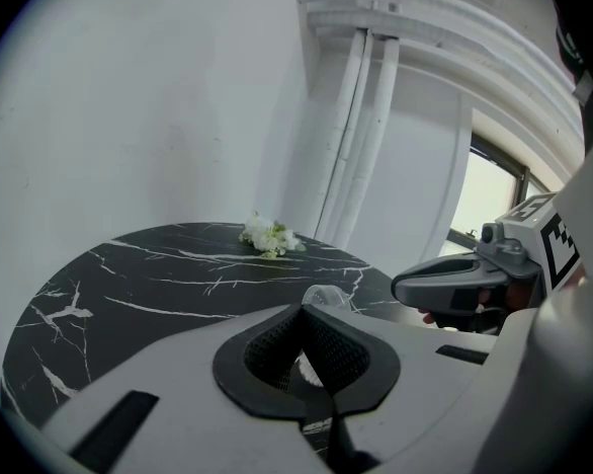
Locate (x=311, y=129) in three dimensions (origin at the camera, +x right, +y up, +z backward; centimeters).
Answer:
(9.4, 67.8, -83.5)

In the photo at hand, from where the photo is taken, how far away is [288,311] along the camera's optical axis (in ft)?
0.323

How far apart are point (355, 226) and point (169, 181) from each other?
915 mm

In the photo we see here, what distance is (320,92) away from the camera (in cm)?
75.7

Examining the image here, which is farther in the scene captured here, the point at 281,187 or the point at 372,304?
the point at 281,187

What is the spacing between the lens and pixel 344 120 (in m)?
0.617

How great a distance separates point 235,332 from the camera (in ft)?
0.215

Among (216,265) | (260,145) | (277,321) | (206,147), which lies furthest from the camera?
(260,145)

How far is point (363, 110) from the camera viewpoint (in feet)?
1.961

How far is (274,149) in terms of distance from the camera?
73.0 cm

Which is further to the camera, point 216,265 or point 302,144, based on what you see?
point 302,144

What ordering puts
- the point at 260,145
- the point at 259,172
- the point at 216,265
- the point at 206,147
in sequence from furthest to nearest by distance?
1. the point at 259,172
2. the point at 260,145
3. the point at 206,147
4. the point at 216,265

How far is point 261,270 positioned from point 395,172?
90.0 cm

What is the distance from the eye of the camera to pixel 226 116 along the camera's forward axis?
41.1 cm

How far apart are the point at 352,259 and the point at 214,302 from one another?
1.397ft

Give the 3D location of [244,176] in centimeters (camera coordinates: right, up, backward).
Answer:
(-22.6, 26.1, -61.5)

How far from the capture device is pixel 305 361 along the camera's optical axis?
0.524ft

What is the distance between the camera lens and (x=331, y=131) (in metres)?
0.654

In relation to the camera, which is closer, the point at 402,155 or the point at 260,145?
the point at 260,145

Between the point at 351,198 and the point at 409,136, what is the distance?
566 millimetres

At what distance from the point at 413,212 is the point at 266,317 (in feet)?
3.334

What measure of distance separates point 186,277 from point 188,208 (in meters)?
0.302

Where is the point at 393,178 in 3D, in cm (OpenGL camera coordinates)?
(56.3, 33.5, -76.9)
